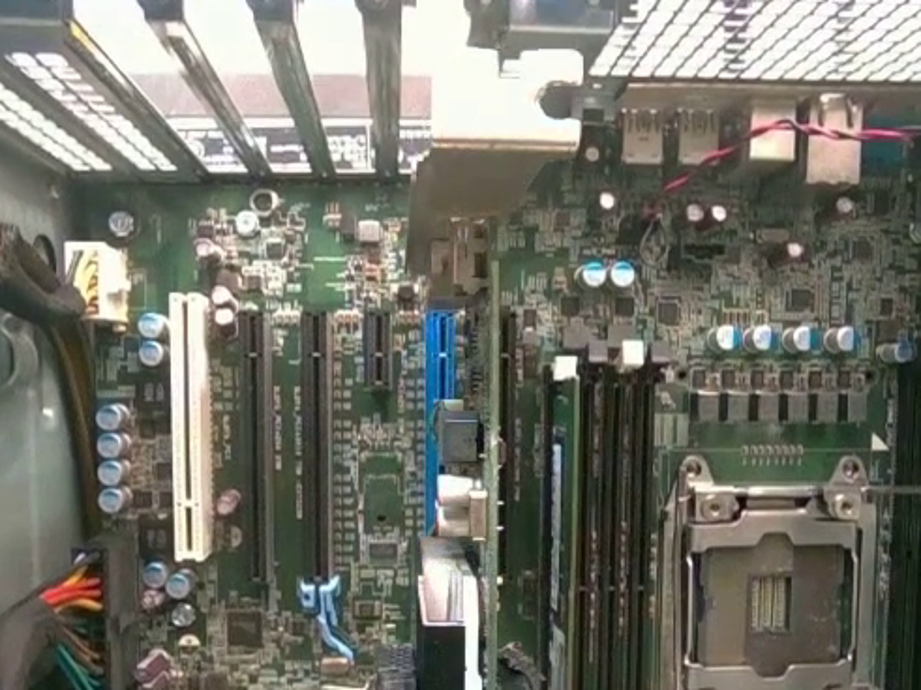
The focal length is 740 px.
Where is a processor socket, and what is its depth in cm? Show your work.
Pixel: (766, 567)
Endpoints: (660, 595), (872, 600)
Size in pixels = √((872 - 660)² + (600 - 595)²) = 212 px
True size ≈ 7.7 cm
Depth = focal length · true size / size in pixels = 740 · 7.7 / 212 = 26.9 cm
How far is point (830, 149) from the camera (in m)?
0.220
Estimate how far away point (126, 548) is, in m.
0.242
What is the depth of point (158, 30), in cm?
14.1
